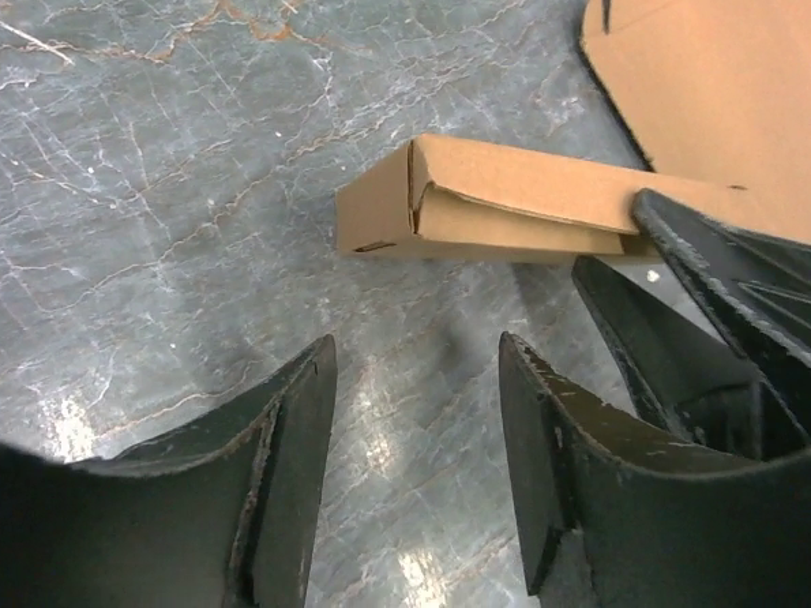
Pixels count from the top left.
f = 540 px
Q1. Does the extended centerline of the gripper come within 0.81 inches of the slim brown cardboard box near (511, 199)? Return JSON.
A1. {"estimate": false}

